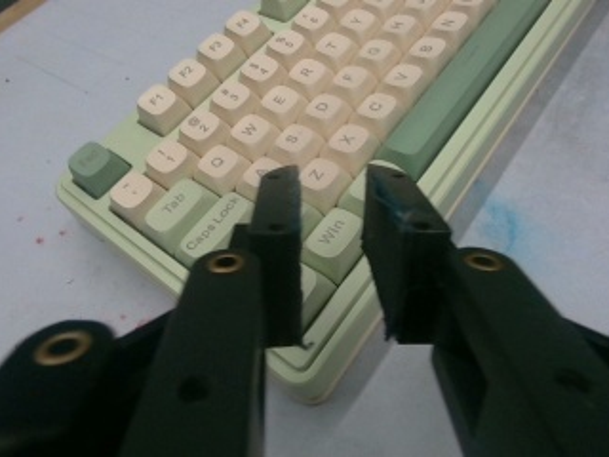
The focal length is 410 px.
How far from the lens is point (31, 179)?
0.230 meters

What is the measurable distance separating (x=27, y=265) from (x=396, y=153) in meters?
0.177

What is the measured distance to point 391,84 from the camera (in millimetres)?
163

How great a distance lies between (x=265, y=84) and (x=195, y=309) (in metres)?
0.132

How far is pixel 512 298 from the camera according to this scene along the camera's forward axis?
0.223 feet

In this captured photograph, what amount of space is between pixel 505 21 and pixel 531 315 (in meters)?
0.154

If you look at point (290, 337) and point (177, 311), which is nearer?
point (177, 311)

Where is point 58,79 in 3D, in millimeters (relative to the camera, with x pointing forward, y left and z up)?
(283, 168, 102)

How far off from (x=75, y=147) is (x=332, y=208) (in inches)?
6.79

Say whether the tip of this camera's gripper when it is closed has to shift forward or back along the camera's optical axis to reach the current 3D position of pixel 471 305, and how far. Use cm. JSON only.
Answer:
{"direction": "back", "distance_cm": 3.9}

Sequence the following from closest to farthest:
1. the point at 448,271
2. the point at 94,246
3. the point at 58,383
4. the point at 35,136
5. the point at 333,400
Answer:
the point at 58,383, the point at 448,271, the point at 333,400, the point at 94,246, the point at 35,136

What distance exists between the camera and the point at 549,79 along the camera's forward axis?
0.185 meters

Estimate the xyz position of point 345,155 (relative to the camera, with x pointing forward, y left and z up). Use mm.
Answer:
(149, -15, 26)

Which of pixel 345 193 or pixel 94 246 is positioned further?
pixel 94 246

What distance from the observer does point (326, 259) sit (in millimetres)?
129

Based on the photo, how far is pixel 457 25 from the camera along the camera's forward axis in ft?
0.567

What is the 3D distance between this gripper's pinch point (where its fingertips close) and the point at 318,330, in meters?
0.039

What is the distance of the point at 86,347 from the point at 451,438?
4.14 inches

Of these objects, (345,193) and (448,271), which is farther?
(345,193)

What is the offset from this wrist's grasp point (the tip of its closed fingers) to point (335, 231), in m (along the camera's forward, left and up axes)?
(0.026, -0.004, -0.005)

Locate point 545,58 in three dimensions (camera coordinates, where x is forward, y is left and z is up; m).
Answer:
(0.172, -0.102, 0.072)

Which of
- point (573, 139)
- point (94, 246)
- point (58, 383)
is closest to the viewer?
point (58, 383)

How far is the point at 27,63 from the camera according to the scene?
11.99 inches

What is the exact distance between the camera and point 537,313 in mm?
64

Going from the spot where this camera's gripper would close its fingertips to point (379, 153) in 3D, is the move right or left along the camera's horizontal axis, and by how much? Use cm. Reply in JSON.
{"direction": "right", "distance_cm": 2.1}

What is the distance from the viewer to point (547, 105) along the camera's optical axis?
0.580ft

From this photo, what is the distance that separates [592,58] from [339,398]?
0.614 ft
